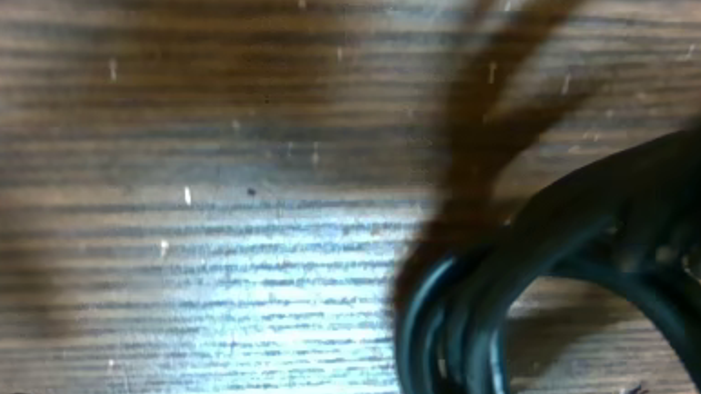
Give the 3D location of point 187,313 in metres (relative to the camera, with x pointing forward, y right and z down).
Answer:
(0.107, -0.030, 0.021)

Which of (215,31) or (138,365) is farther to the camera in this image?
(138,365)

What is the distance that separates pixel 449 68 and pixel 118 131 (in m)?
0.053

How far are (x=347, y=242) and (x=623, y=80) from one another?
53 mm

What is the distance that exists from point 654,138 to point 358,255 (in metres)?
0.054

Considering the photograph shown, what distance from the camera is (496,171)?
10.2cm

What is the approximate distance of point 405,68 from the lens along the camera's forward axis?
94 millimetres

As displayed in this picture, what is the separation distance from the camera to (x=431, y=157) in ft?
0.329

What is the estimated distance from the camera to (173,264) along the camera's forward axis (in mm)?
103

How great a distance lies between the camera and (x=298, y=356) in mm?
113

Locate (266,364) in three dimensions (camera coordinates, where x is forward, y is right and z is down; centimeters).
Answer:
(11.3, -1.6, 3.2)

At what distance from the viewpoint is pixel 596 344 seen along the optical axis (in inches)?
4.68

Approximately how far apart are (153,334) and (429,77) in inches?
2.67

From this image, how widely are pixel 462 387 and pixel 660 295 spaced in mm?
38

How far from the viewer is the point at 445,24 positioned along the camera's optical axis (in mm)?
92

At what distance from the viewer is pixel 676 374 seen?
0.124 meters

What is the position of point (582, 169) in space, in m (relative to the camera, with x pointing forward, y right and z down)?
(0.101, 0.039, -0.005)

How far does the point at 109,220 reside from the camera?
0.324 feet
